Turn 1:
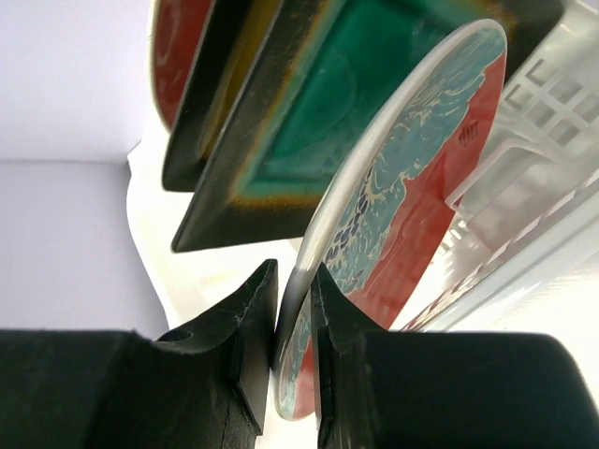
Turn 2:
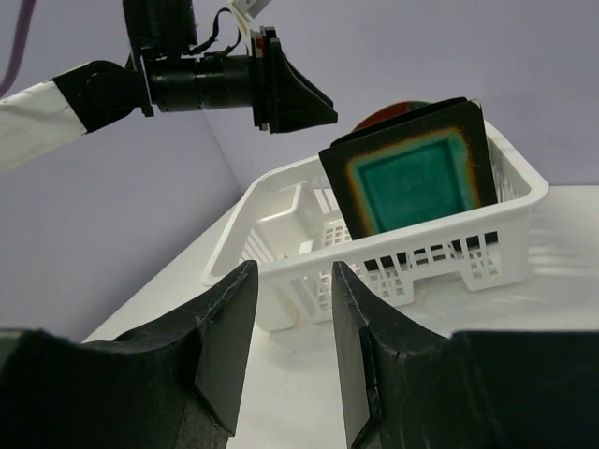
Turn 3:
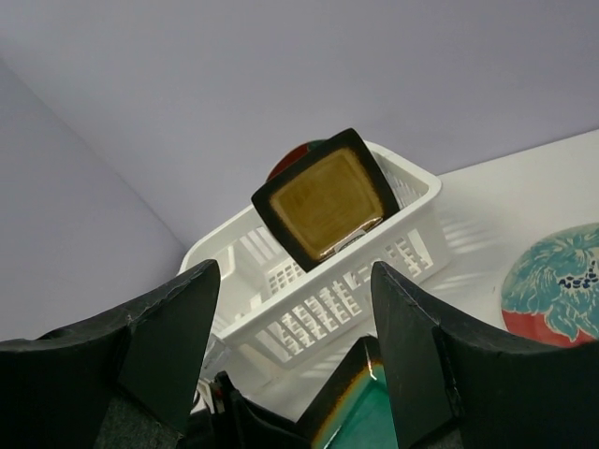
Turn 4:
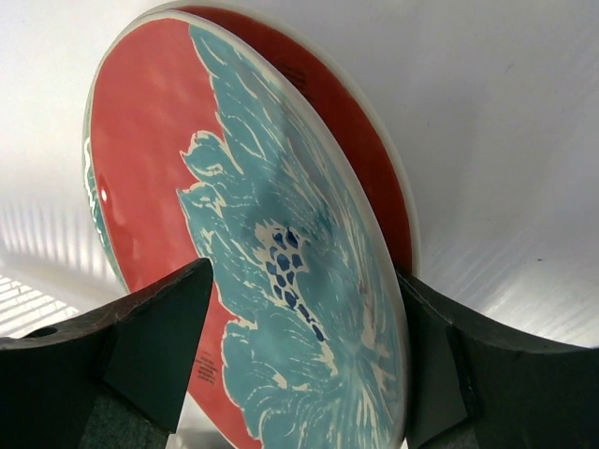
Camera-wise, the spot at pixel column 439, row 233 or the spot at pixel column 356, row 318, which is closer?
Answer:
The spot at pixel column 356, row 318
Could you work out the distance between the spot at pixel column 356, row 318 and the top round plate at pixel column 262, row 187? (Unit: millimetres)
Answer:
63 mm
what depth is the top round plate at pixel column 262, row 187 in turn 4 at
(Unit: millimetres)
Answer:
149 mm
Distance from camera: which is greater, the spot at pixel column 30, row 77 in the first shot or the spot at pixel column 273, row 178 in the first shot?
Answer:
The spot at pixel column 30, row 77 in the first shot
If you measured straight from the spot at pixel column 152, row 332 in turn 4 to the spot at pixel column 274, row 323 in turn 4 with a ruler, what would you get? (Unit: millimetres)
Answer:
85 mm
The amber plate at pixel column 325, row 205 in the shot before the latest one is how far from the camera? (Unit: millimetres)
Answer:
595 mm
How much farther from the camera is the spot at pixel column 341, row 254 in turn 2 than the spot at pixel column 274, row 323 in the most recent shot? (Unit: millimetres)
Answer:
247 mm
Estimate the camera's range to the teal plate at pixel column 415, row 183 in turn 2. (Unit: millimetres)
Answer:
503 mm
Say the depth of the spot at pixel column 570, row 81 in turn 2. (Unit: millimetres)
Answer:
496 mm
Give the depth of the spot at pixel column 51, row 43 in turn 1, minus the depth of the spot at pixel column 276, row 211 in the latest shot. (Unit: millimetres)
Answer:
231 mm
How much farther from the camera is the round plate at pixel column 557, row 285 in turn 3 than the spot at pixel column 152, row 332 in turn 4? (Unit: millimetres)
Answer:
317 mm
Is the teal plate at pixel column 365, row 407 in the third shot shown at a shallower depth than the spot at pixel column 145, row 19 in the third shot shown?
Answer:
Yes
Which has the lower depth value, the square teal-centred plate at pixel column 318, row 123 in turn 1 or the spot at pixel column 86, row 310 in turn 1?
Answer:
The square teal-centred plate at pixel column 318, row 123 in turn 1
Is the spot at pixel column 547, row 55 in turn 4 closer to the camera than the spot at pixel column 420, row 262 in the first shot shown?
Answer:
Yes
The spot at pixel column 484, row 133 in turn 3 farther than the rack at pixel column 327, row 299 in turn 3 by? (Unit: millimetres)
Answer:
139 mm
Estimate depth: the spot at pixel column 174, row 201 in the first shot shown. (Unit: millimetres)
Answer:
420 mm
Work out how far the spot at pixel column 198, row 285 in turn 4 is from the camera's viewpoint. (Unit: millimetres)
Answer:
134 mm
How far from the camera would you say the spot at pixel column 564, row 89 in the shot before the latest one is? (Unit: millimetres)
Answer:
559 mm
